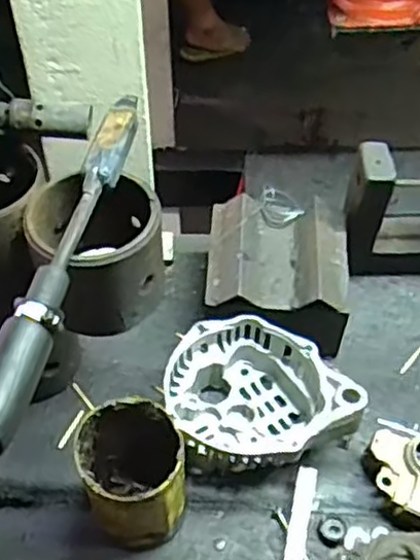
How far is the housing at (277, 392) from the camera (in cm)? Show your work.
Edge pixels: (161, 392), (368, 394)
Real size ≈ 16.8 cm
Size in pixels = √((368 − 161)² + (394 − 392)²) = 207 px
Focal length ≈ 710 px
Distance = focal length × real size / size in pixels = 710 × 16.8 / 207 = 57.6 cm
